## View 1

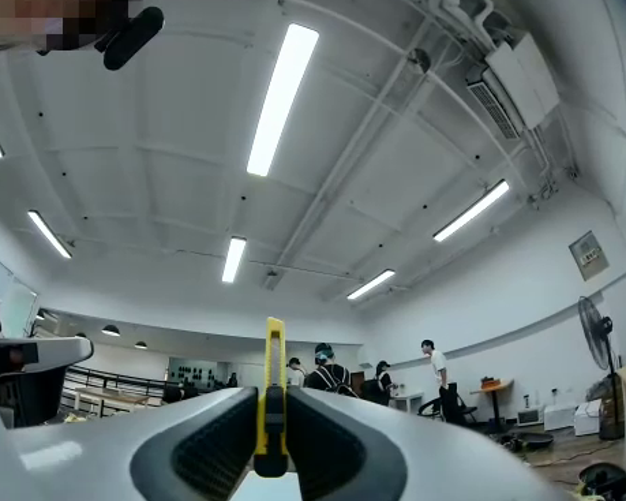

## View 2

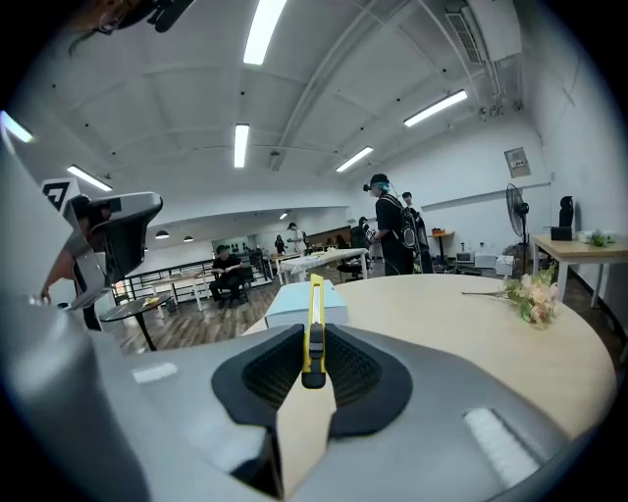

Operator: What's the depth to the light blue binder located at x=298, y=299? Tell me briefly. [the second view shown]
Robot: I'd estimate 0.49 m.
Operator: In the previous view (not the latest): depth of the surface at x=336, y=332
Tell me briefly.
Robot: Roughly 5.51 m from the viewpoint.
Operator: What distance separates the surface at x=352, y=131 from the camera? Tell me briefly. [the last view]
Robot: Around 3.07 m.
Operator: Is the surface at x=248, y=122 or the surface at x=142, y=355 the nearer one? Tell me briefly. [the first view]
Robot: The surface at x=248, y=122 is the nearer one.
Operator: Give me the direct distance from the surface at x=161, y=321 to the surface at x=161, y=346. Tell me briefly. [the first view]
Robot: I get 3.60 m.
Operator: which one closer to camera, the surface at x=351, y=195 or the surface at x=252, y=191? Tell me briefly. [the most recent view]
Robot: Closer: the surface at x=252, y=191
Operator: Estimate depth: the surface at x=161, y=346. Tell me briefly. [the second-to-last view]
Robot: The camera is 5.50 m from the surface at x=161, y=346.
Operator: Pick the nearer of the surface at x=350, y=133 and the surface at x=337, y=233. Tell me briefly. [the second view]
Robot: The surface at x=350, y=133, it seems.
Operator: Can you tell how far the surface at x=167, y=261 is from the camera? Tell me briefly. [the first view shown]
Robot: Somewhere near 4.05 m.
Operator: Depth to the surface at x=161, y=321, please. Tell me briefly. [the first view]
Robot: Close to 3.36 m.
